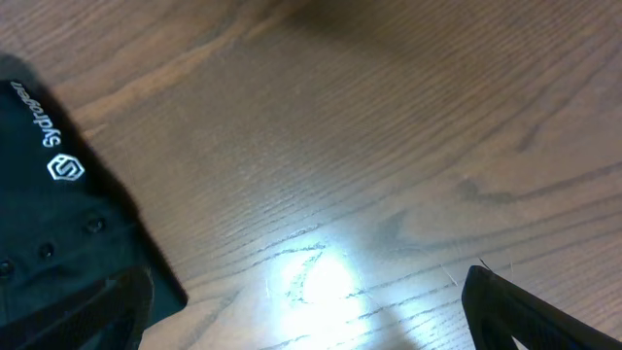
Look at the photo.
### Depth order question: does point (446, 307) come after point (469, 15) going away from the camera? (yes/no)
yes

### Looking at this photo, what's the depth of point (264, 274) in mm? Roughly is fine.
278 mm

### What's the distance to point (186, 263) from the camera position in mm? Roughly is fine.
283 mm

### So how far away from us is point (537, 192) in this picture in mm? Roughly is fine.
248 mm

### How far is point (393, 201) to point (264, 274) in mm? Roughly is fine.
128 mm

